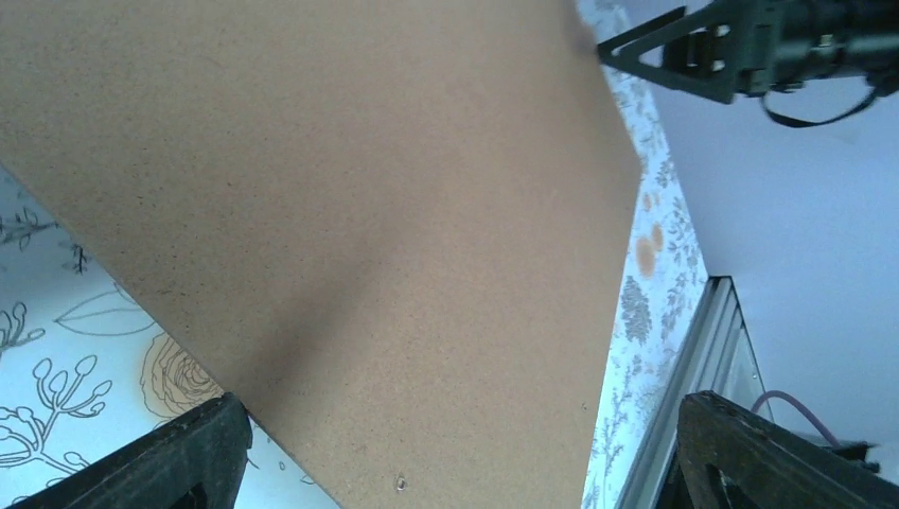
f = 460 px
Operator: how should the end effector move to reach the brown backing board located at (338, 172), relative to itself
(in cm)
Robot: 5.0 to the left, 2.2 up, 11.2 forward
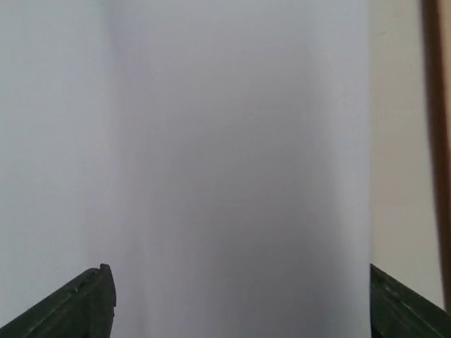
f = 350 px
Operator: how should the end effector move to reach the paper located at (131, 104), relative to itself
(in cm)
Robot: 5.6 to the left, 1.6 up, 12.1 forward
